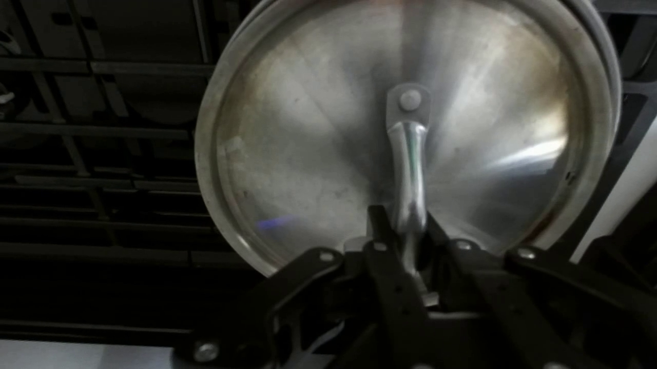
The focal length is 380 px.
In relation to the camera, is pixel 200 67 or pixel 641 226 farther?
pixel 641 226

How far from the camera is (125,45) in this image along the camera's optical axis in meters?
0.286

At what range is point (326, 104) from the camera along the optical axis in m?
0.165

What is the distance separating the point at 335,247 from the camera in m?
0.201

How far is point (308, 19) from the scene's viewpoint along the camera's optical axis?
0.149 m

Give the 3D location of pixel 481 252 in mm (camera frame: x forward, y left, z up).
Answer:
(124, -49, -21)

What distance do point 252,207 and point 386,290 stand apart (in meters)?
0.115

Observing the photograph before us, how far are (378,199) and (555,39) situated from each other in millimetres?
98

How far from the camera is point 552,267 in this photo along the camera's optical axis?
0.112 m

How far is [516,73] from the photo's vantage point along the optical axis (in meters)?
0.156

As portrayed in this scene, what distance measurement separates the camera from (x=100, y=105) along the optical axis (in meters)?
0.303

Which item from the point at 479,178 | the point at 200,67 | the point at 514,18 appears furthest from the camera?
the point at 200,67

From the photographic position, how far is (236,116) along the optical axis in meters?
0.173

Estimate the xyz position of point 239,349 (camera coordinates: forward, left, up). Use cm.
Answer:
(8.3, 2.0, -3.6)

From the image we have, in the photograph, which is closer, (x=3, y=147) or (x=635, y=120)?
(x=635, y=120)

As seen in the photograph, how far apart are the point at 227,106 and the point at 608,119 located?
6.50 inches

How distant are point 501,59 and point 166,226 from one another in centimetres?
30.7

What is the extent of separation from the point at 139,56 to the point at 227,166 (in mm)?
168

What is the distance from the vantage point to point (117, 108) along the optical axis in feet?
1.007

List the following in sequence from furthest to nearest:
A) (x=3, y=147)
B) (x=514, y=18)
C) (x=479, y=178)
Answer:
(x=3, y=147), (x=479, y=178), (x=514, y=18)

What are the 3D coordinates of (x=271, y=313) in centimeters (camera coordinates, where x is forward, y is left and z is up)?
(9.4, 1.5, -3.1)

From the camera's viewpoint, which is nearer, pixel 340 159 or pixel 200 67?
pixel 340 159

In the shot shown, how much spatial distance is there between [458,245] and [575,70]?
9.2cm
